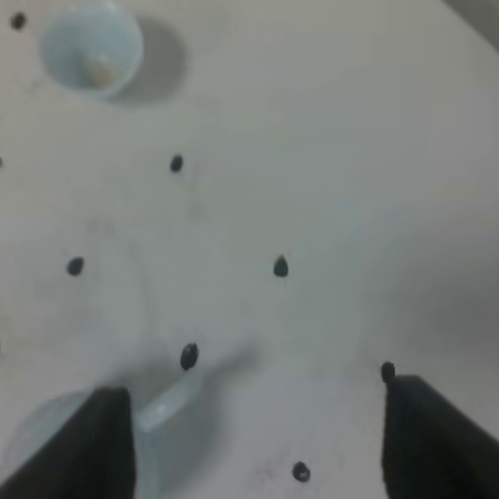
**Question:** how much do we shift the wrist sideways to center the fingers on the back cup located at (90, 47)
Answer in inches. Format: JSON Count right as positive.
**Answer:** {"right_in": -2.8}

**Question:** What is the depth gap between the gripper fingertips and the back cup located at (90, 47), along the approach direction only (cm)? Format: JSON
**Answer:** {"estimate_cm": 27.4}

